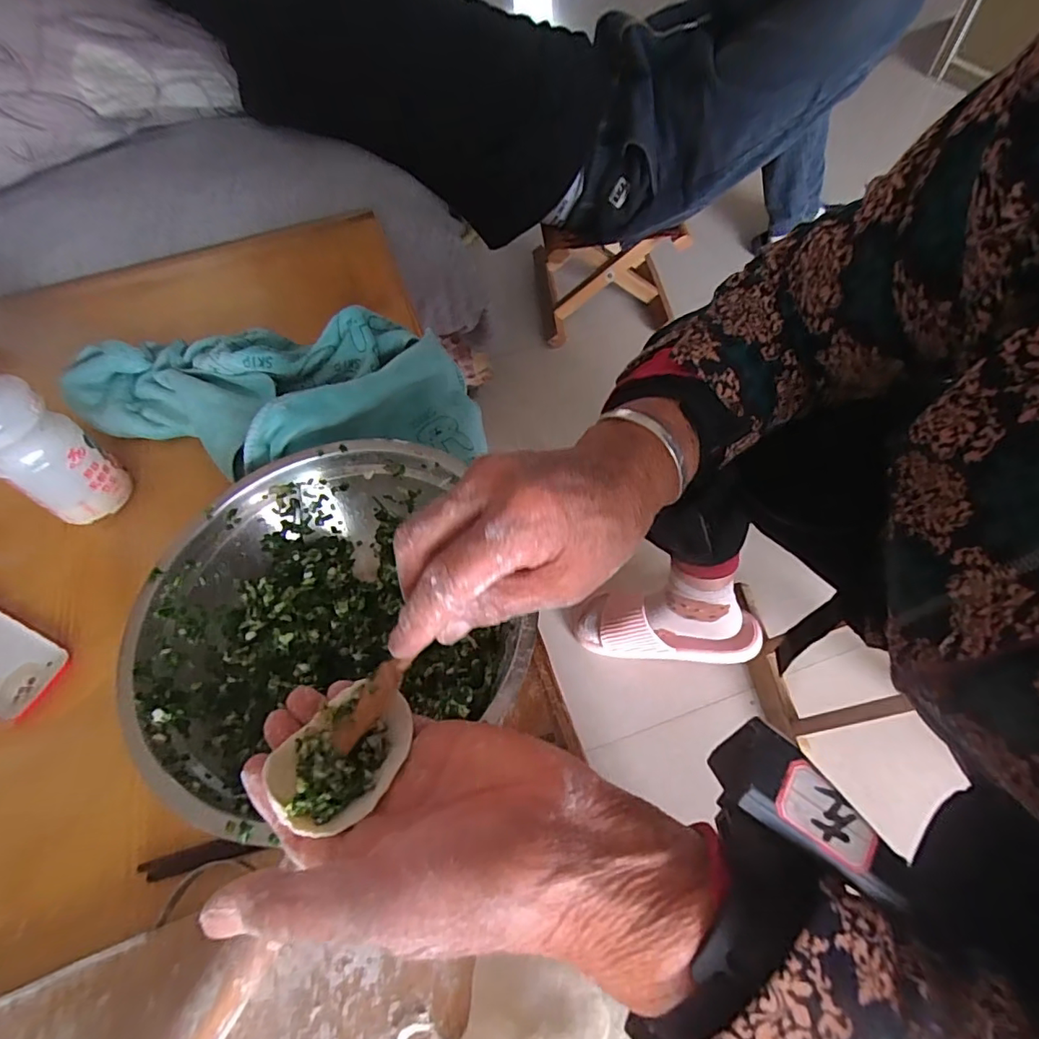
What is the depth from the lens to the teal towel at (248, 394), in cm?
44.3
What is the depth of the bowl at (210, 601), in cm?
34.1
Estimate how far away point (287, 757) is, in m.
0.210
